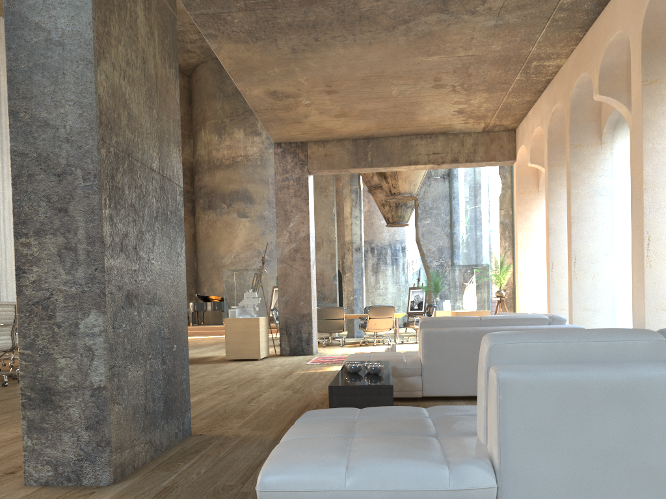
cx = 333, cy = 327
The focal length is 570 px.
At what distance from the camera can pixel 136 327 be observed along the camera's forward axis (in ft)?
9.89

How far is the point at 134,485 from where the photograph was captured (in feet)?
8.88

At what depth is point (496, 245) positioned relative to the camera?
1162 inches

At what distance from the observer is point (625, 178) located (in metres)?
28.5

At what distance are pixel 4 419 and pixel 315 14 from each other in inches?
190

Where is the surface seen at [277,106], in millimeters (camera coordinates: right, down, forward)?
(-825, -3265, 8481)

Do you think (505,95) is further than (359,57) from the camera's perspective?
Yes

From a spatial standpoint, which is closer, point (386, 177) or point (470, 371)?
point (470, 371)

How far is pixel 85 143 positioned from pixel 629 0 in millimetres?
5211

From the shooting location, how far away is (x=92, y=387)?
270cm

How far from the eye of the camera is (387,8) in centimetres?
580

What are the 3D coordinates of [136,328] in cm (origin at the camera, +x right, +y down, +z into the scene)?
(-103, 1, 301)

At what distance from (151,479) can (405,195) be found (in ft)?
41.5

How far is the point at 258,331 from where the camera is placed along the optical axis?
9505 millimetres

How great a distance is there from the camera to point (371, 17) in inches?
235

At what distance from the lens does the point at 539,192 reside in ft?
32.7

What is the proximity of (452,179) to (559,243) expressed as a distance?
62.1 ft

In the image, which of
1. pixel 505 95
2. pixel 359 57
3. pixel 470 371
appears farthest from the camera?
pixel 505 95

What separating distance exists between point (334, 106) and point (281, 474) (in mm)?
7843

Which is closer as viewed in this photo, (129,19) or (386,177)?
(129,19)

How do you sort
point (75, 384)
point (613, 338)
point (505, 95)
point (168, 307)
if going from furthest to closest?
point (505, 95) > point (168, 307) > point (75, 384) > point (613, 338)

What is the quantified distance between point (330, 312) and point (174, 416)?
29.4ft

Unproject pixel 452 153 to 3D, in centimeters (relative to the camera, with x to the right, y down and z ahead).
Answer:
(210, -305, 1003)
